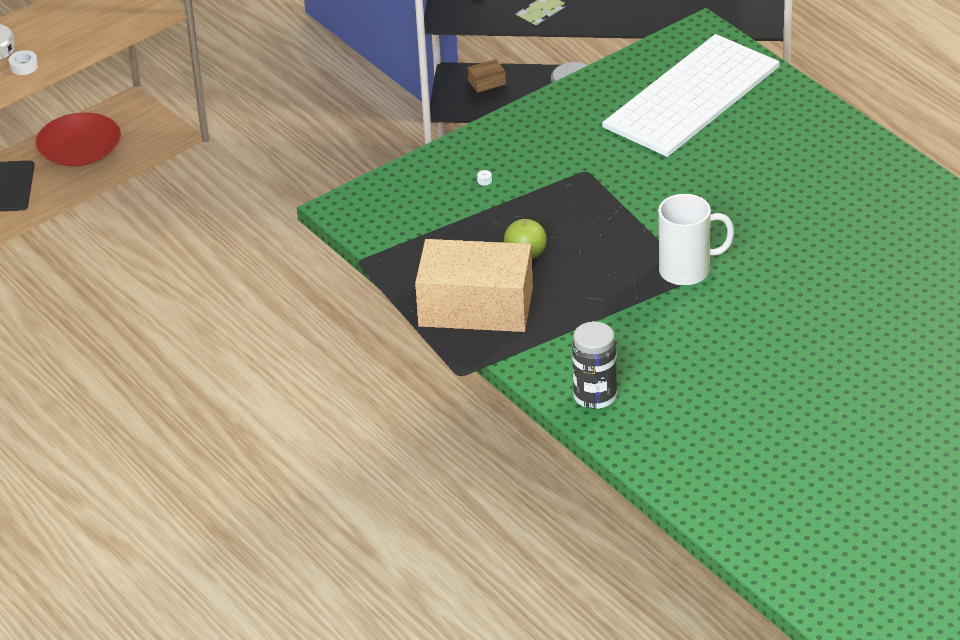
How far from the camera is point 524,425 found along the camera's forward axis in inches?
209.05

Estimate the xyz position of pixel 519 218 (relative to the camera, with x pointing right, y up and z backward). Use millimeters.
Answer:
(61, 157, -4652)

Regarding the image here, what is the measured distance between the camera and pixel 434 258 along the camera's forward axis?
14.606 feet

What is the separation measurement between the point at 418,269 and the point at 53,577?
40.50 inches

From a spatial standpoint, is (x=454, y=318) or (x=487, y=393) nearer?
(x=454, y=318)

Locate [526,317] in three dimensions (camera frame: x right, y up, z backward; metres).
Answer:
(0.069, 0.004, -4.458)

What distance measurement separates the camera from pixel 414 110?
19.778 feet

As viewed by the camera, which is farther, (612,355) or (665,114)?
(665,114)

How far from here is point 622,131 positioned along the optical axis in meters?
4.792

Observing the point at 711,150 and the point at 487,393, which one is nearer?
the point at 711,150

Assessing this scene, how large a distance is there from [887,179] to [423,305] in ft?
2.572

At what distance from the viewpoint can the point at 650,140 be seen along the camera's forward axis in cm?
476.6

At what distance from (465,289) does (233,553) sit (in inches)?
35.79

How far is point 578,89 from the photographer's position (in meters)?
4.901

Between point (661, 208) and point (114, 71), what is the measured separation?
2.005 metres

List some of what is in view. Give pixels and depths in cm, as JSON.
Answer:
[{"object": "keyboard", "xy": [691, 95], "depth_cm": 484.7}, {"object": "box", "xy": [474, 285], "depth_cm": 440.1}]

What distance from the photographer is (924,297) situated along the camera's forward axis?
4.471m

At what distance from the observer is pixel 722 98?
484.1 centimetres
